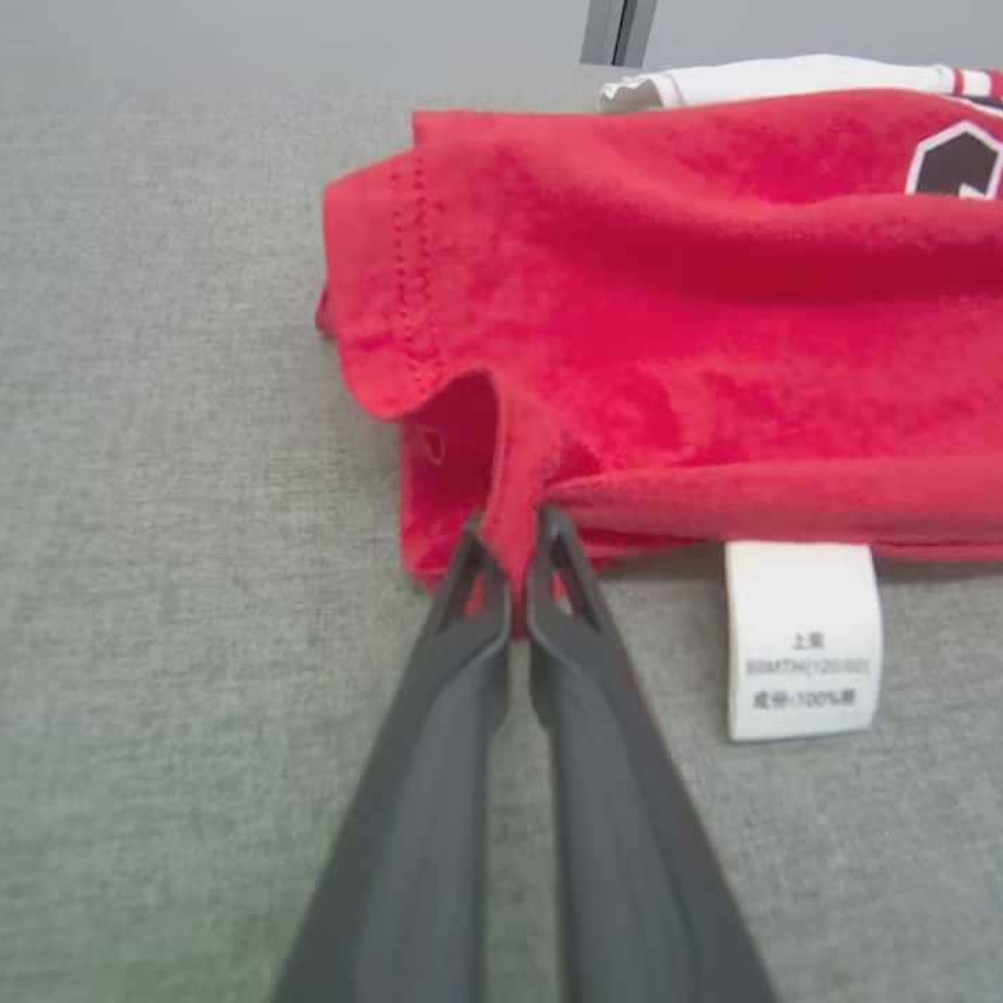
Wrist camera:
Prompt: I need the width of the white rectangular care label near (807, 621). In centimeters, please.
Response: 2.5 cm.

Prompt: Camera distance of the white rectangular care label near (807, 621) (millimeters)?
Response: 108 mm.

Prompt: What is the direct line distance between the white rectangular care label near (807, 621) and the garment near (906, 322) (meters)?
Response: 0.081 m.

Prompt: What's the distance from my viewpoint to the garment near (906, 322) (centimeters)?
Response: 15.0 cm.

